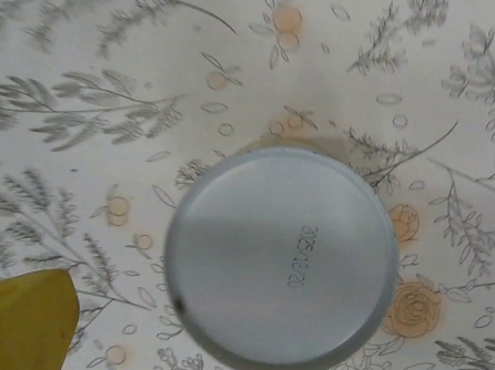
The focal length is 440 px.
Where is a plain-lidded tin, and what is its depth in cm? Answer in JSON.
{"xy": [282, 246], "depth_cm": 13.8}
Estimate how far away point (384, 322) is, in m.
0.199
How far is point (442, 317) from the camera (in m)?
0.199
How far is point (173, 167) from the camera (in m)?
0.199
